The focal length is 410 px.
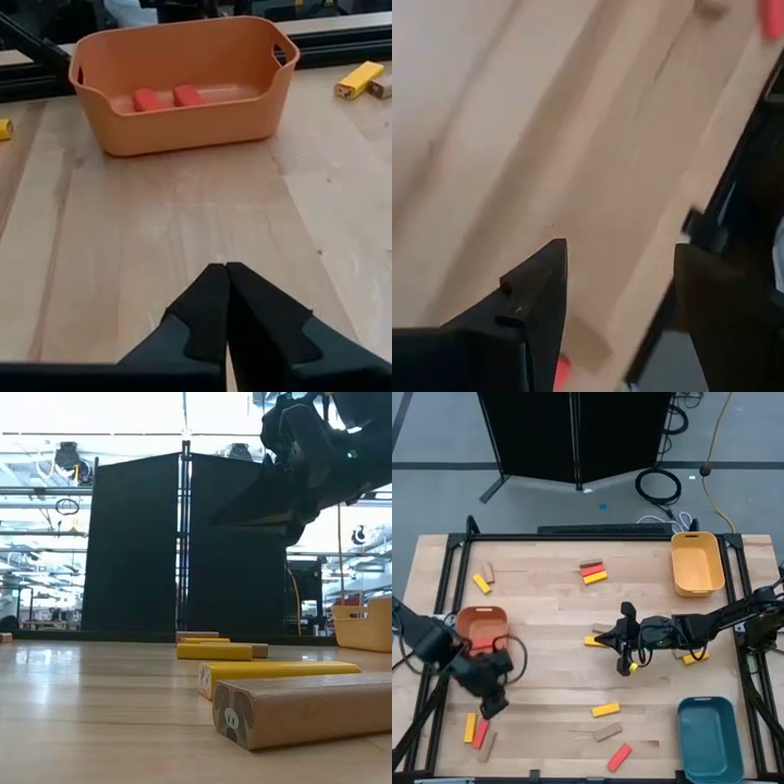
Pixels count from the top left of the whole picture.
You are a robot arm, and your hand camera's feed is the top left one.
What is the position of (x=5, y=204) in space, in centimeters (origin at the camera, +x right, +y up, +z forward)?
(-16.3, -0.8, 34.8)

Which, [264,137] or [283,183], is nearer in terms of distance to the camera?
[283,183]

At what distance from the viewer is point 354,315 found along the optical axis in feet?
0.812

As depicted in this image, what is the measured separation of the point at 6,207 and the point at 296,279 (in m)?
0.244

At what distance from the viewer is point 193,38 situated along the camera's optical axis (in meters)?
0.447

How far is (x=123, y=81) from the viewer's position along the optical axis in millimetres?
463

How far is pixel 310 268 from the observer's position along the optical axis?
277mm

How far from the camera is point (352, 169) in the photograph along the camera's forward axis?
0.358 meters

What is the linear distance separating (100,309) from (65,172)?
0.540 feet

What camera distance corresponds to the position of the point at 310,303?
256 millimetres

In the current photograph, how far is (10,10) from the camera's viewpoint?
7.832 ft

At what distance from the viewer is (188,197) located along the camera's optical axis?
1.124 ft

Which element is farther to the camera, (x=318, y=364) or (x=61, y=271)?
(x=61, y=271)

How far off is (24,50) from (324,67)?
36.0cm

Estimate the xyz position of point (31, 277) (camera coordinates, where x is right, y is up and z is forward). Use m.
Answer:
(-0.116, -0.057, 0.285)

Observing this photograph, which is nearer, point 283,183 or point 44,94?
point 283,183

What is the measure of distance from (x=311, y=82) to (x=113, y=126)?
0.258 metres

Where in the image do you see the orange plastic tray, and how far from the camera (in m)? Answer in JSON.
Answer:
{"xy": [180, 128], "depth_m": 0.369}
